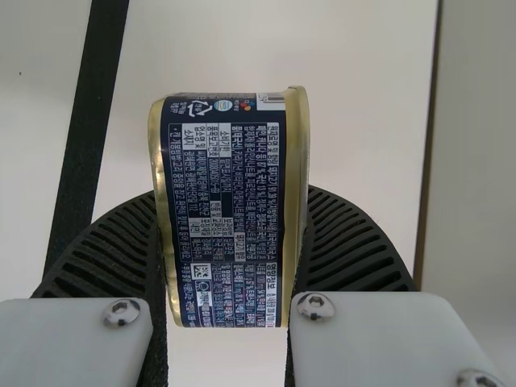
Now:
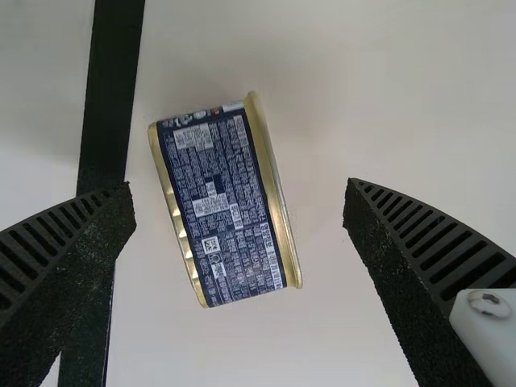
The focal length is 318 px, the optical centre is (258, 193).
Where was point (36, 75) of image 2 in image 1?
[26, 121]
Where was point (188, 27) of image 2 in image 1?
[148, 89]
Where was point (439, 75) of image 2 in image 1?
[333, 127]
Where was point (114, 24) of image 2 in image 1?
[92, 86]
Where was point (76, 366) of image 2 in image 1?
hidden
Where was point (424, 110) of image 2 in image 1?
[324, 151]
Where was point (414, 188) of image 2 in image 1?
hidden
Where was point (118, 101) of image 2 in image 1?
[91, 141]
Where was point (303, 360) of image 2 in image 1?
[241, 353]
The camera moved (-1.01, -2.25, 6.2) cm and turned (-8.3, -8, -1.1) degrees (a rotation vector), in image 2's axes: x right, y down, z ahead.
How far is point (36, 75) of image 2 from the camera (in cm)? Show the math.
In image 1: (26, 121)
Lens distortion: small
Without the rotation = (26, 121) rotated by (8.3, 8, 1.1) degrees = (82, 75)
Disparity in x = 82 - 36 = 46 px
Pixels from centre = 82 - 258 = -176 px
Depth = (focal length * move right - pixels from centre * move ahead) / disparity = (318 * (-1.01) - (-176) * 6.2) / 46 = (-321.18 - (-1091.2)) / 46 = 770.02 / 46 = 16.7 cm
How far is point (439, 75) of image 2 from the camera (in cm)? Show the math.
In image 1: (333, 127)
Lens distortion: small
Without the rotation = (333, 127) rotated by (8.3, 8, 1.1) degrees = (388, 75)
Disparity in x = 388 - 439 = -51 px
Pixels from centre = 388 - 258 = 130 px
Depth = (focal length * move right - pixels from centre * move ahead) / disparity = (318 * (-1.01) - 130 * 6.2) / (-51) = (-321.18 - 806) / (-51) = -1127.18 / (-51) = 22.1 cm
